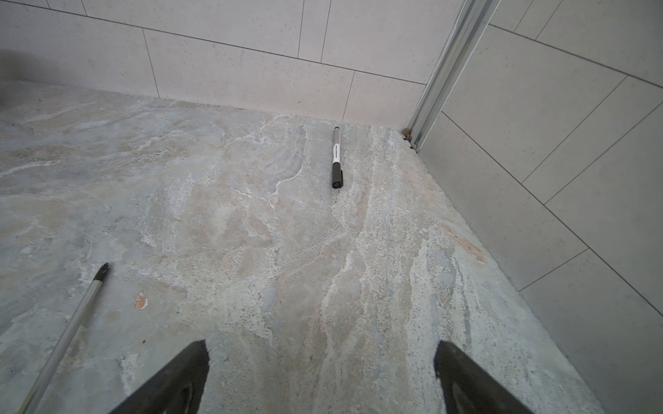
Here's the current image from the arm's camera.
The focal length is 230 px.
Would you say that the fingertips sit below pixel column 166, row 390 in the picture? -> No.
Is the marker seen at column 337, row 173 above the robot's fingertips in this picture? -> Yes.
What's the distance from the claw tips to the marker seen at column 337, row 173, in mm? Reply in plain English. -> Straight-line range from the fingertips to the marker seen at column 337, row 173: 219 mm.
